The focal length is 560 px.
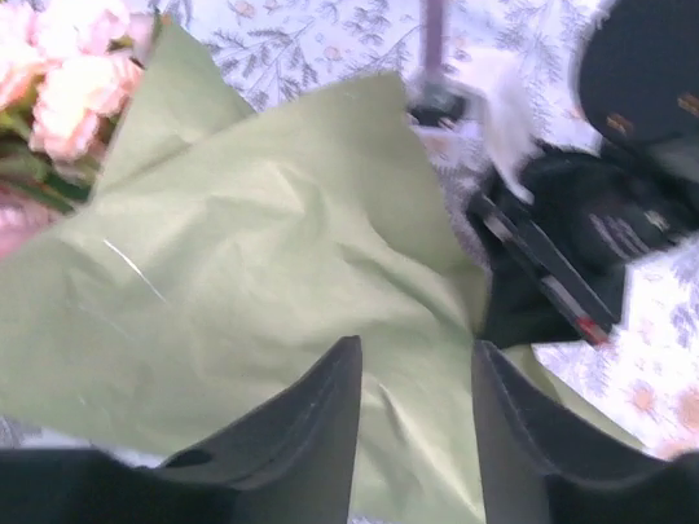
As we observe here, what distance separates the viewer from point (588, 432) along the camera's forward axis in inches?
3.20

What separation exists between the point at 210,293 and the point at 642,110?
22.5cm

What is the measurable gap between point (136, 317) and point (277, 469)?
0.795 feet

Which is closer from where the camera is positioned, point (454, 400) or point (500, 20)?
point (454, 400)

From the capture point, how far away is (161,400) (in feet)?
0.985

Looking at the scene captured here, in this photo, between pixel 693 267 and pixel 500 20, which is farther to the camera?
pixel 500 20

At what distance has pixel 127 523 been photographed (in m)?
0.040

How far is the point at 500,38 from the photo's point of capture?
39.0 cm

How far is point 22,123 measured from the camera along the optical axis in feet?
1.004

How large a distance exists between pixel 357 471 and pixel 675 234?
21.3 cm

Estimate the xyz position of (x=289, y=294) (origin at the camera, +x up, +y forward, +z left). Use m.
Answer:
(-0.018, 0.317, 0.032)

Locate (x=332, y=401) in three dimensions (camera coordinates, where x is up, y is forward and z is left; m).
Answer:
(-0.025, 0.101, 0.003)

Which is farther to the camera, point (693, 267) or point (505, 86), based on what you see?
point (693, 267)

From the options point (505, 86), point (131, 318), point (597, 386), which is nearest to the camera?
point (505, 86)

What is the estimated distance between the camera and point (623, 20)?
16.8 centimetres

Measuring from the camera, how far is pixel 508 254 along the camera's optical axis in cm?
28.4

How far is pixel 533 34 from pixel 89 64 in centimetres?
28.4

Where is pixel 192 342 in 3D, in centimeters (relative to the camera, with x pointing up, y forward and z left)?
(-4.2, 30.1, 8.0)

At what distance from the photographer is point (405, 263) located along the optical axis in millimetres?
341

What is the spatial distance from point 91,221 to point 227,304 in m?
0.075

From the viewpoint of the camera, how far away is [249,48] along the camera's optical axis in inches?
15.50

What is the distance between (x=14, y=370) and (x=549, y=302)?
270 mm

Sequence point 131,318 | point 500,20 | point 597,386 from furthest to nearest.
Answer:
point 500,20
point 597,386
point 131,318
